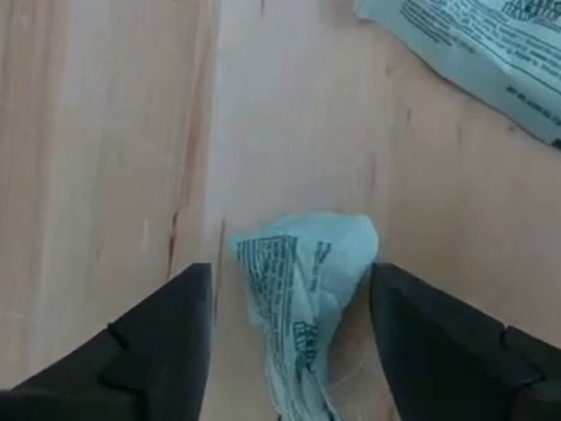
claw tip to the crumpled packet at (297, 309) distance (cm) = 0.4
